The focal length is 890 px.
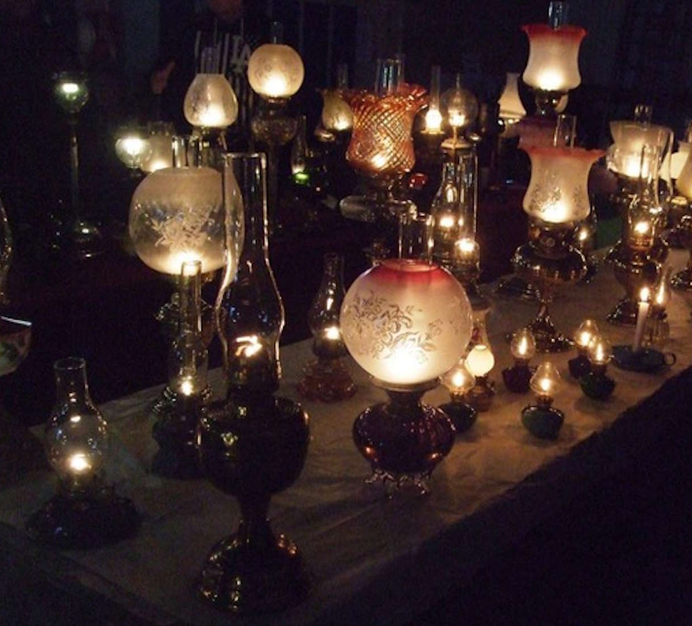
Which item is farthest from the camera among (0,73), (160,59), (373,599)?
(160,59)

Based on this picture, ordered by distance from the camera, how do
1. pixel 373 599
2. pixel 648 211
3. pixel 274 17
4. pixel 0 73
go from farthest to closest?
pixel 274 17 → pixel 0 73 → pixel 648 211 → pixel 373 599

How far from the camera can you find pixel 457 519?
125cm

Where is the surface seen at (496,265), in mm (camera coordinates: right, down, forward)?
(570, -179, 3378)

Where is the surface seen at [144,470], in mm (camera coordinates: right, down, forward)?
(-304, 237, 1339)

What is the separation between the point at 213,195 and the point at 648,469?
1402 mm

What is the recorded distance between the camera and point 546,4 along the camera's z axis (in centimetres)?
714

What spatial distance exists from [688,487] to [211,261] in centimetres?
154

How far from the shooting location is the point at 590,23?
7261 millimetres

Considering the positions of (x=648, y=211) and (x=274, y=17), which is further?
(x=274, y=17)

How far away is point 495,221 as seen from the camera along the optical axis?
3.30m

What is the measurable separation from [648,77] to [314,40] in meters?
2.83

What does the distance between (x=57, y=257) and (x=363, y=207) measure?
0.96 meters

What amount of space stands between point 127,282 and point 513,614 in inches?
45.8

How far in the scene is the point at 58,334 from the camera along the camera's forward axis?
2092 millimetres

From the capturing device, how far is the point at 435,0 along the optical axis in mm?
6456

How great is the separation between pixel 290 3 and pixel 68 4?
1.55m

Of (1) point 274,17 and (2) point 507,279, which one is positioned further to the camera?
(1) point 274,17

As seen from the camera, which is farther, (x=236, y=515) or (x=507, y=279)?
(x=507, y=279)

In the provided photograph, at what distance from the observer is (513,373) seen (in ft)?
5.68

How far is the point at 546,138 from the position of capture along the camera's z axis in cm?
278

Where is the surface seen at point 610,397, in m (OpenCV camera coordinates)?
(0.51, 0.16, 1.72)

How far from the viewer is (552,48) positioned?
2510 mm
